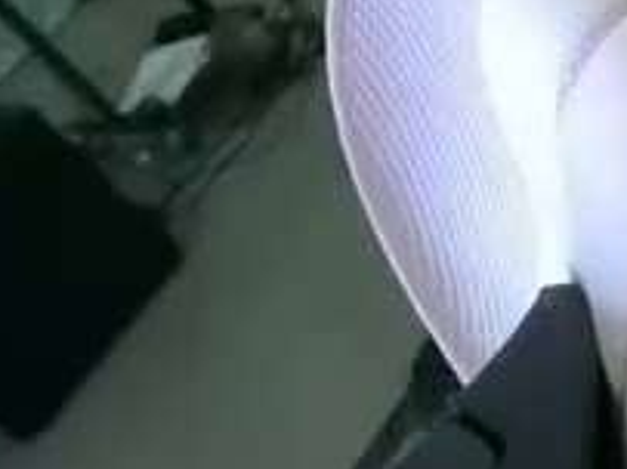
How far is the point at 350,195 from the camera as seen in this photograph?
8.613ft

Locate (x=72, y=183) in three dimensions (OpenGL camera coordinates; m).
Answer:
(-0.588, 0.135, -2.697)

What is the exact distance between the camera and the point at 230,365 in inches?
96.68

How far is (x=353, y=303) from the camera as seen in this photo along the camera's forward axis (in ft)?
7.571

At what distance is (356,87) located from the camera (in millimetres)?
153

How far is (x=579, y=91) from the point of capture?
101mm

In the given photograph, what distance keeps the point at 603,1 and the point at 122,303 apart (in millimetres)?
2772

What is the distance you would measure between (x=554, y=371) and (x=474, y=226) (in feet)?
0.204

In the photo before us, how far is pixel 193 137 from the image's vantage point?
3367 mm

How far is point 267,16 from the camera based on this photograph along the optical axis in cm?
348.3

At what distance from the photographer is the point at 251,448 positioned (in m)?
2.211

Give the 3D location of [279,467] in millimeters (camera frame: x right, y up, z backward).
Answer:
(-55, -468, -2118)

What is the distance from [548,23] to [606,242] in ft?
0.102

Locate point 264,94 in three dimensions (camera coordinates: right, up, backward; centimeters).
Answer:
(-14.5, 46.2, -334.4)

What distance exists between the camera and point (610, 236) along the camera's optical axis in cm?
9.0
